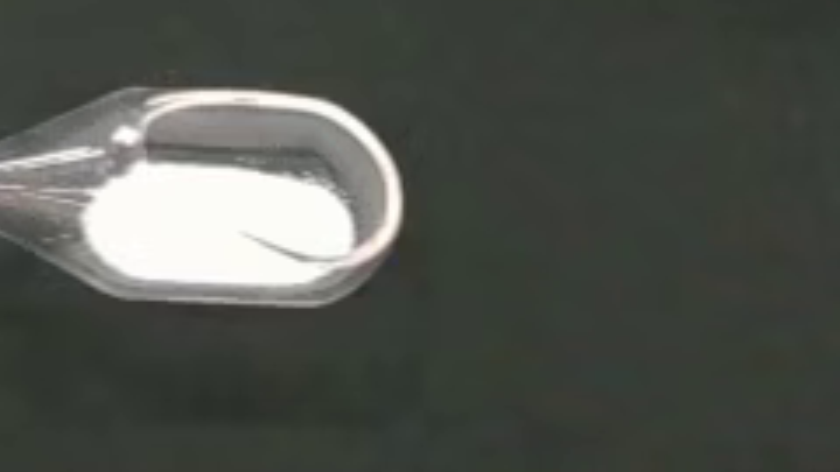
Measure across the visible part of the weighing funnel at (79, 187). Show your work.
Physical size ≈ 2.9 cm
Edge pixels: (76, 278), (82, 107)
Apparent size = sqrt((82 - 76)^2 + (278 - 107)^2) = 171 px
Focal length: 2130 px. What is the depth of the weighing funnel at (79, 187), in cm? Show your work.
Depth = focal length * physical size / apparent size = 2130 * 2.9 / 171 = 36.1 cm
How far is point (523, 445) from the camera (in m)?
0.35
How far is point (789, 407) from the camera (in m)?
0.35
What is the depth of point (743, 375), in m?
0.36
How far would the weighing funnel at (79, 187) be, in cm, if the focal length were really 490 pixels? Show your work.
Depth = focal length * physical size / apparent size = 490 * 2.9 / 171 = 8.3 cm
